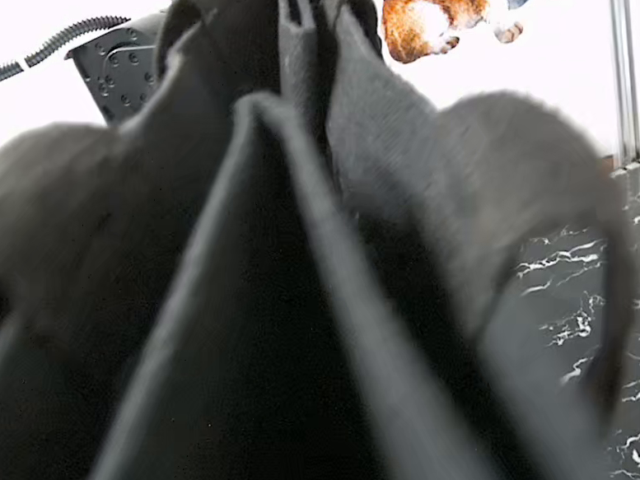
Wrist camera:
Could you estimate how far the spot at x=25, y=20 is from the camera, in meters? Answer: 0.666 m.
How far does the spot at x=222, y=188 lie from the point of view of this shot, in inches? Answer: 2.9 in.
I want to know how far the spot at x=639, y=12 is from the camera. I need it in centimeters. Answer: 80.7 cm.
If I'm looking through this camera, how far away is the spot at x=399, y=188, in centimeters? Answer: 7.3 cm.
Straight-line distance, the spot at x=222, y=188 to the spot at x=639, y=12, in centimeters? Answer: 95.4 cm.
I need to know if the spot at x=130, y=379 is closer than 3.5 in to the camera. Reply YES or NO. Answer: YES.
